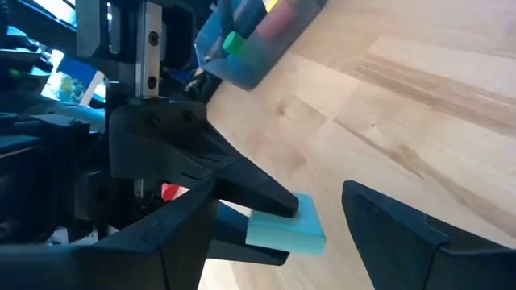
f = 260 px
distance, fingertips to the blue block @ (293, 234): 17 mm
